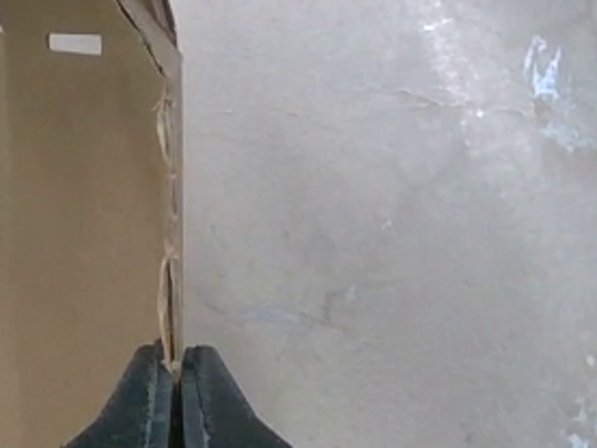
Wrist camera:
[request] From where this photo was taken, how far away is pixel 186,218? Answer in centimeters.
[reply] 33.1
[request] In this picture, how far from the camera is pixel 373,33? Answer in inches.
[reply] 13.9
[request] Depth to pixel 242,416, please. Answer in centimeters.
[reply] 10.9
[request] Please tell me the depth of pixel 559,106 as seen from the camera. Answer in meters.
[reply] 0.342
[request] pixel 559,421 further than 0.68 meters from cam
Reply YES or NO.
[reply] NO
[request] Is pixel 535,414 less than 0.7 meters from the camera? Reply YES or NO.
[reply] YES
